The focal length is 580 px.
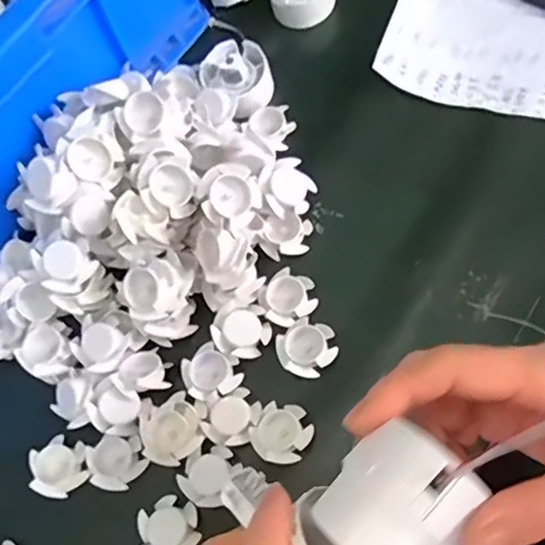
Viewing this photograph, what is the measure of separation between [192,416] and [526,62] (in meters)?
0.371

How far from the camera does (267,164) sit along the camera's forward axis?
0.437 meters

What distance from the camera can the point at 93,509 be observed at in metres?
0.386

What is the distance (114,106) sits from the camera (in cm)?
44.1

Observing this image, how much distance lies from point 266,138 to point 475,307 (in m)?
0.211

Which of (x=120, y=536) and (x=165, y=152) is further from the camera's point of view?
(x=165, y=152)

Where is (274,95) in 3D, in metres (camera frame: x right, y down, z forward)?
(0.005, -0.135, 0.514)

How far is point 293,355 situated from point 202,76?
0.810ft

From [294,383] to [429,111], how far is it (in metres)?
0.245

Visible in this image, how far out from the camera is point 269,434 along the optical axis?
37.7 centimetres

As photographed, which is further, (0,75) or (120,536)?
(0,75)

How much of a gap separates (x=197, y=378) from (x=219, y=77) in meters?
0.247

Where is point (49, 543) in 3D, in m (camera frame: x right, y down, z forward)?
(-0.152, 0.186, 0.383)

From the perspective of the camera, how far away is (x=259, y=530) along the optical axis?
196 millimetres

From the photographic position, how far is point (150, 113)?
1.449ft

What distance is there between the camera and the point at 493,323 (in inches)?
15.27

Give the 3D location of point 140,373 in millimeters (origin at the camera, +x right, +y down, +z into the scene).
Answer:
(-91, 74, 414)

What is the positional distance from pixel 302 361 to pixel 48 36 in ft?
0.878

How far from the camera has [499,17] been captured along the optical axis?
0.500 m

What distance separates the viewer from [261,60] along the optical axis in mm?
513
